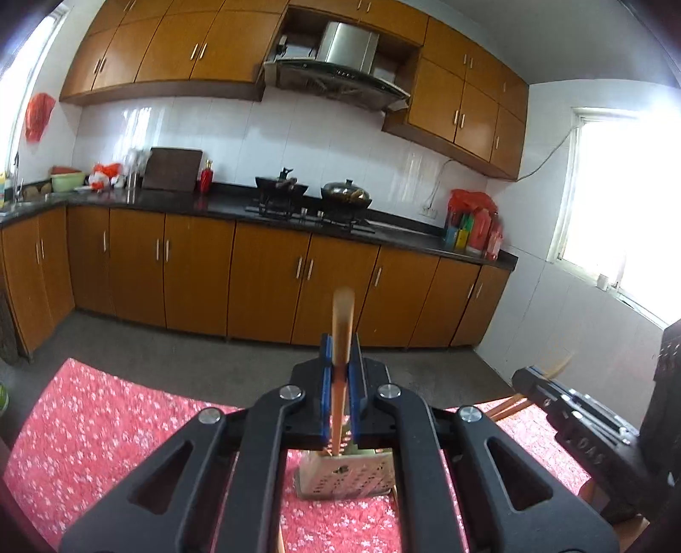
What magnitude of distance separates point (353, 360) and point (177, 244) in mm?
1325

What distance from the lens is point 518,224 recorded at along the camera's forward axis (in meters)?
1.693

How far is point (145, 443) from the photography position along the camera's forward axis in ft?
0.755

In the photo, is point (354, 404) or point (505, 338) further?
point (505, 338)

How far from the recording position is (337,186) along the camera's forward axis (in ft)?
4.814

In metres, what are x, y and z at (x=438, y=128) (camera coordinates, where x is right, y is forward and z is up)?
(0.635, 1.406, 0.962)

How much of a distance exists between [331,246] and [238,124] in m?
1.083

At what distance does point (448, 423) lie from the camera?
6.5 cm

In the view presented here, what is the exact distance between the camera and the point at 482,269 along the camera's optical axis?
163.8 cm

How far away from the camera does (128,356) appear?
3.305ft

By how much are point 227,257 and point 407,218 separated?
1.383m

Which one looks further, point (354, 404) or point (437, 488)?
point (354, 404)

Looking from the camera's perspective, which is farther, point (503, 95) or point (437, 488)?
point (503, 95)

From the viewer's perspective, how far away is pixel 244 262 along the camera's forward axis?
1250 mm

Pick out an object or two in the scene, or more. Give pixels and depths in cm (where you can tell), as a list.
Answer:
- wooden chopstick (341,328)
- pale green perforated utensil holder (345,477): 21.9 cm
- counter (230,203)
- red flowered cloth (107,434)

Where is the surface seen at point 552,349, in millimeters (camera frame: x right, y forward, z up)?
(1445, 1293, -491)

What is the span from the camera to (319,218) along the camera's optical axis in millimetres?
1415

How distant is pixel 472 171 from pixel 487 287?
1047 mm
